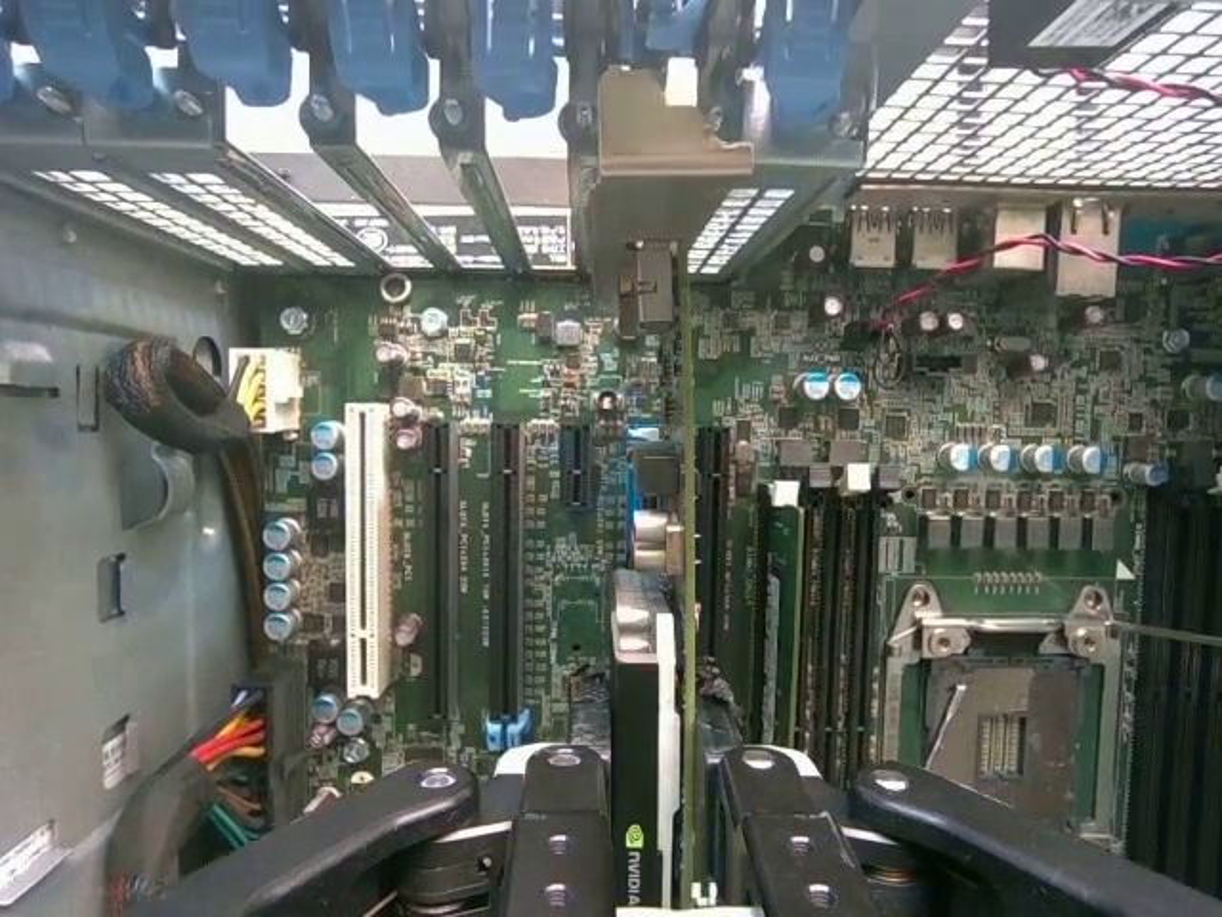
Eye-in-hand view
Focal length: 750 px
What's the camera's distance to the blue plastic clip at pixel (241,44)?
Approximately 103 mm.
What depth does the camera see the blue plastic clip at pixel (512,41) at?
Approximately 103 mm.
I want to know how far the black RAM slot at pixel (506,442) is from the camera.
Approximately 223 mm.
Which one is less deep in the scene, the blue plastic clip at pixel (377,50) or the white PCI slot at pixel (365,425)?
The blue plastic clip.
